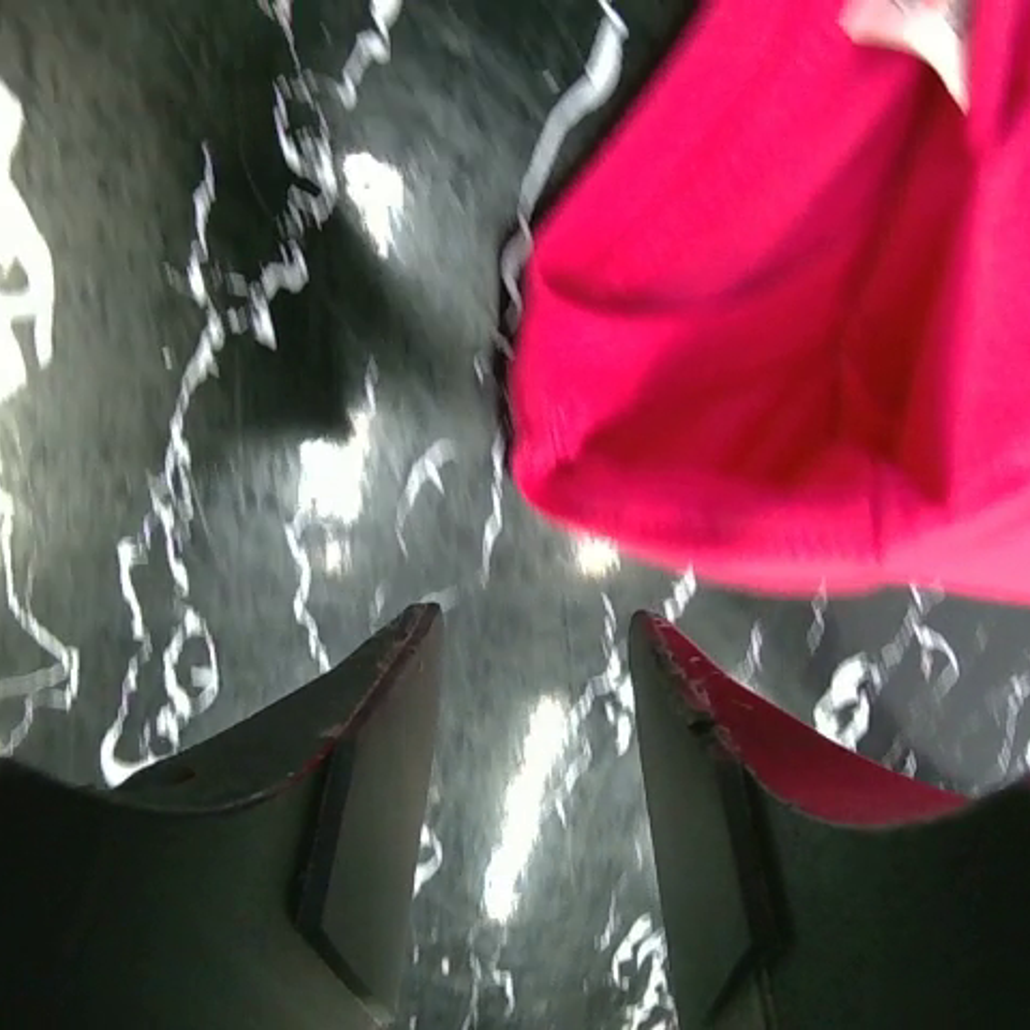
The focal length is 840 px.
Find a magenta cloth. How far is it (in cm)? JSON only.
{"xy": [859, 333], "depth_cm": 20.1}
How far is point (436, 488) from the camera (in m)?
0.19
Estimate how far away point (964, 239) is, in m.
0.19
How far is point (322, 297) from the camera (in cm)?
16.1
